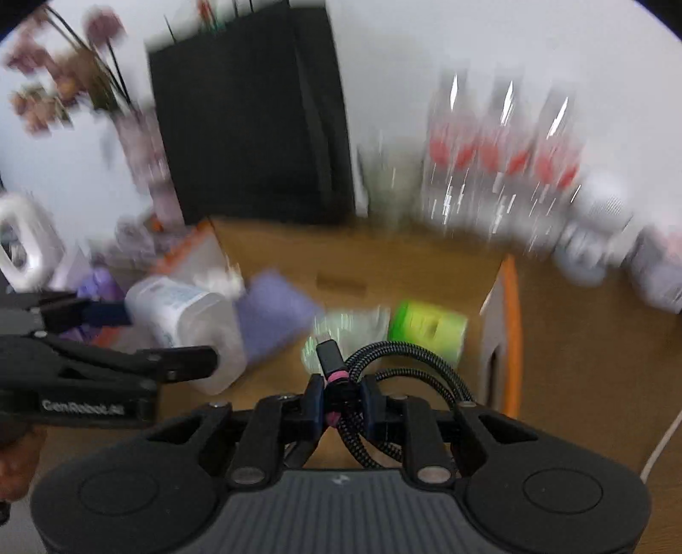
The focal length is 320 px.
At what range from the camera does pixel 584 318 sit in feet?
0.941

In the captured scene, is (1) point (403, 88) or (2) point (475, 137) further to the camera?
(1) point (403, 88)

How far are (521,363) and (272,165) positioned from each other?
35.2cm

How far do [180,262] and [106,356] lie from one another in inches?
8.94

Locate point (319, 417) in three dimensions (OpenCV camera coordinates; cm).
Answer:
(-0.7, 3.3, 9.2)

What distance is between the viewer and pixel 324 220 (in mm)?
387

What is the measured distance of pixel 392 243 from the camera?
288mm

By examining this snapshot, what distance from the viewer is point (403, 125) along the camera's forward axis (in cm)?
36.5

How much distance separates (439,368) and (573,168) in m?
0.304

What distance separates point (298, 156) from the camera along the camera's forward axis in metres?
0.331

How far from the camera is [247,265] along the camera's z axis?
1.236 feet

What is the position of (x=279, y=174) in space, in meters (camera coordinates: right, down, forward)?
(-0.077, -0.161, 0.358)

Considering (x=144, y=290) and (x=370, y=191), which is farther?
(x=370, y=191)

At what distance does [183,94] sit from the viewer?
0.310 m

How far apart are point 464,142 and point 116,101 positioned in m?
0.524

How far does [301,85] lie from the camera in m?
0.268

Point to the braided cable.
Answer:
[384, 362]

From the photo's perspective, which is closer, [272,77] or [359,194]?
[272,77]
